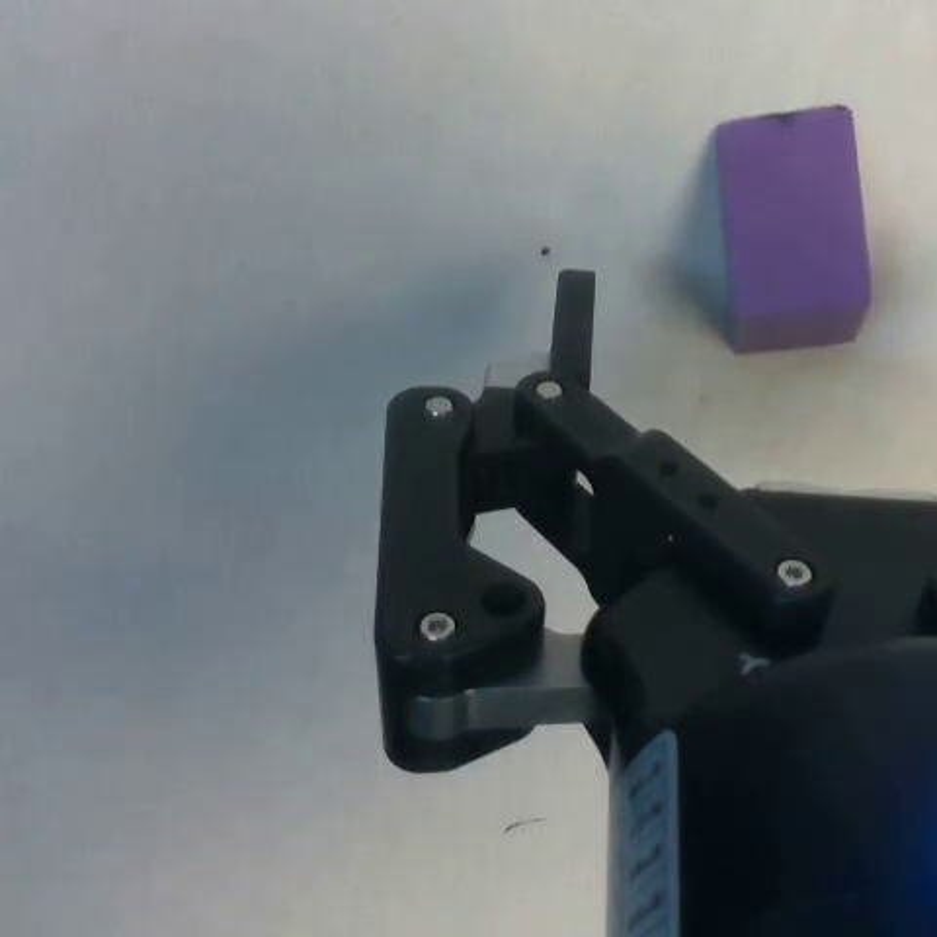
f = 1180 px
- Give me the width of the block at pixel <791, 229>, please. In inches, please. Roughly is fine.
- Around 1 in.
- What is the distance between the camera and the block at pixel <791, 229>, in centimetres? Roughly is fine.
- Around 25 cm.
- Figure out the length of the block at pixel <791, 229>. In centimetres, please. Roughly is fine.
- Around 5 cm.
